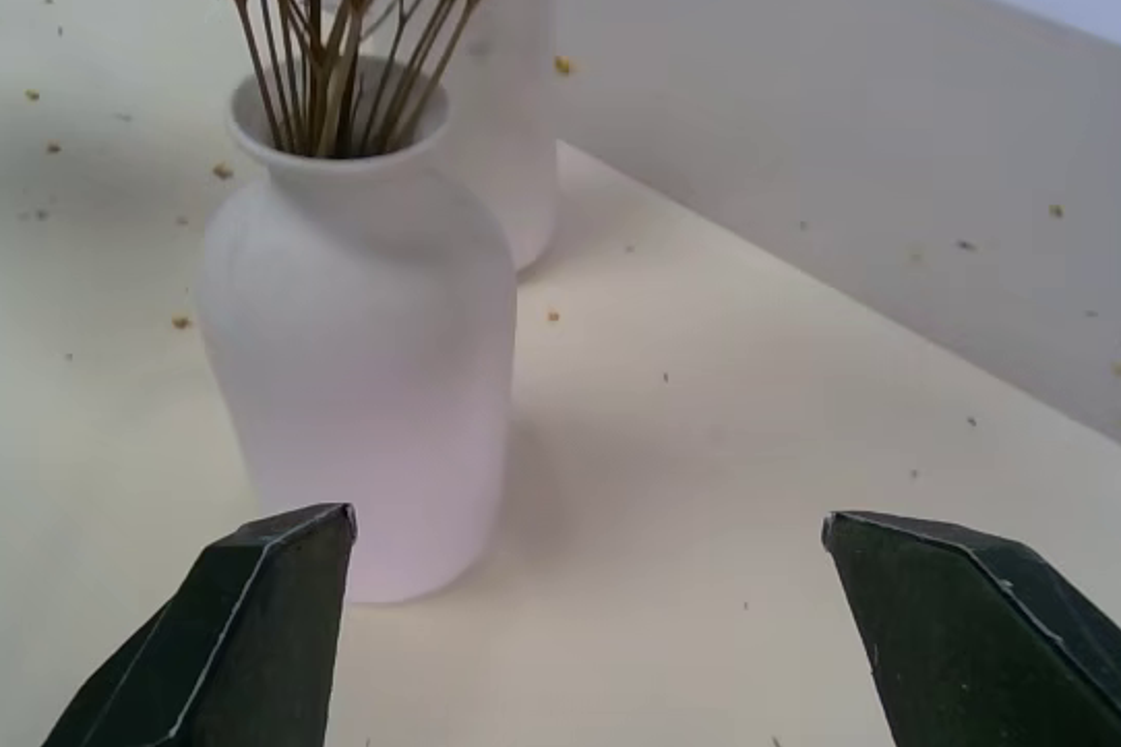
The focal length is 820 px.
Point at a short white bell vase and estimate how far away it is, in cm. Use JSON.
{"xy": [358, 286], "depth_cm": 18.0}
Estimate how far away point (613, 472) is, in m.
0.303
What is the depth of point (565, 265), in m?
0.386
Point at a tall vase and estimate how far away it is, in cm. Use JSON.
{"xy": [501, 54], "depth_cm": 28.0}
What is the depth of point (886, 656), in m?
0.090
